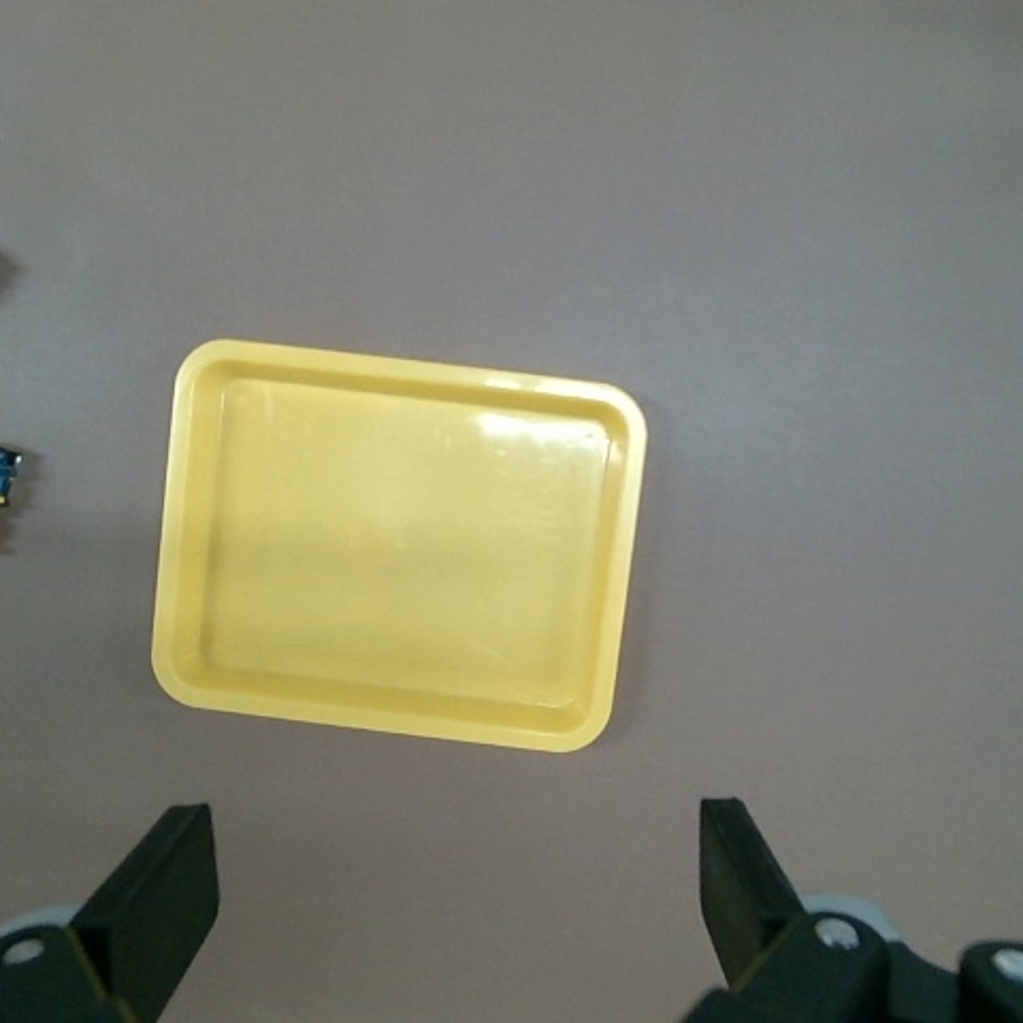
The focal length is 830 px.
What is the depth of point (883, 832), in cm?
61.5
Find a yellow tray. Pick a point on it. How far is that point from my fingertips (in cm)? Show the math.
Where the fingertips would meet: pixel (458, 815), depth ≈ 16.4 cm
Yellow tray: pixel (397, 544), depth ≈ 60.9 cm
Forward = object depth − fingertip depth = 60.9 − 16.4 = 44.5 cm
Right of the fingertips ≈ -7.4 cm
Down from the fingertips ≈ -3.8 cm
Total distance = √(forward² + right² + down²) = √(44.5² + (-7.4)² + (-3.8)²) = 45.3 cm
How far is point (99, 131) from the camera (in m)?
0.59
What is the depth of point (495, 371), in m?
0.57
